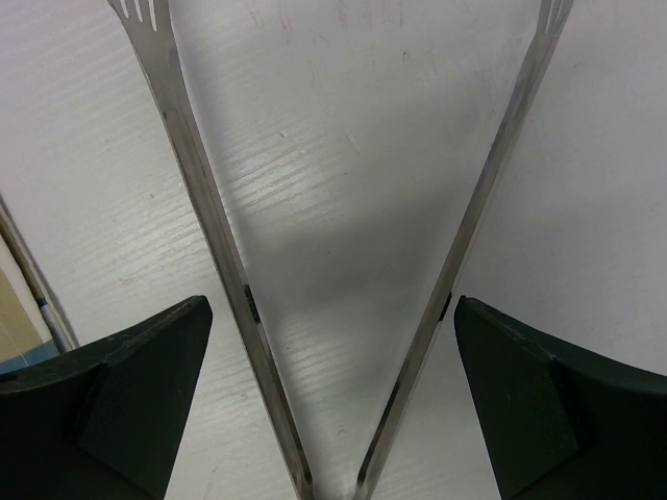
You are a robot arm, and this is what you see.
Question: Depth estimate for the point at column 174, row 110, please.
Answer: 6.3 in

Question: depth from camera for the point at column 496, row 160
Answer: 6.3 in

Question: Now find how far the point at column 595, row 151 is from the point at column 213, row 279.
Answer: 6.3 in

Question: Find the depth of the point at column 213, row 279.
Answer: 6.7 in

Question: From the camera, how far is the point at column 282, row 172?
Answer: 6.4 in

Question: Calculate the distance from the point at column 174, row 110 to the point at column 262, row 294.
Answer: 3.2 in

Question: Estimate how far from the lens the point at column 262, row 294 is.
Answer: 6.8 in

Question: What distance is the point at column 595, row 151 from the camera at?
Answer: 6.2 in

